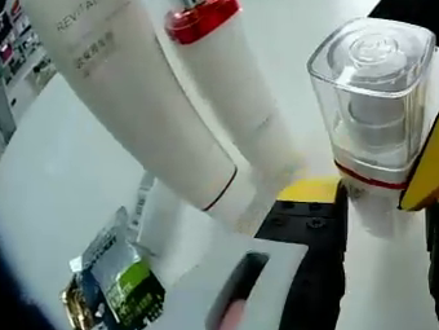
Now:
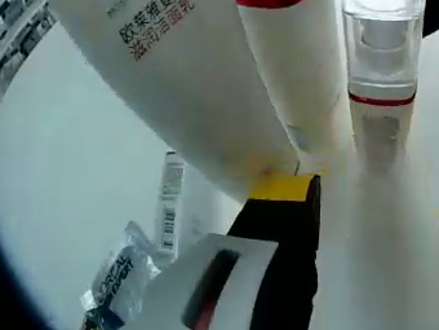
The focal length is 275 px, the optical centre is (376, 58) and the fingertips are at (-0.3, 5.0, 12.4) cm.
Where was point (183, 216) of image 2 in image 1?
[150, 203]
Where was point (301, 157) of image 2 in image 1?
[239, 165]
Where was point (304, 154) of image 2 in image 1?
[242, 163]
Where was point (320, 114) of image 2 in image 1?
[251, 126]
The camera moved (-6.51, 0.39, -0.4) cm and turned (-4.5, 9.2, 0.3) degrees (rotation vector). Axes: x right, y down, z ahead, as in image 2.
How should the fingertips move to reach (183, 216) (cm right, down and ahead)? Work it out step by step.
In image 1: (150, 203)
Lens distortion: too large to triangulate
Depth by eye ≈ 11.0 cm
Right of the camera ≈ -11.3 cm
Down from the camera ≈ 9.2 cm
From the fingertips = (right, down, depth) - fingertips = (-11.3, 9.2, 11.0) - (-0.3, 5.0, 12.4) = (-11.0, 4.2, -1.4) cm
Between the fingers? no
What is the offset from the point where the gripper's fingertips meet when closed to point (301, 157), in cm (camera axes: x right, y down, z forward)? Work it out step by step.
In image 1: (239, 165)
Lens distortion: too large to triangulate
Depth by eye ≈ 17.0 cm
Right of the camera ≈ -5.0 cm
Down from the camera ≈ 6.6 cm
From the fingertips = (right, down, depth) - fingertips = (-5.0, 6.6, 17.0) - (-0.3, 5.0, 12.4) = (-4.7, 1.6, 4.6) cm
Between the fingers? no
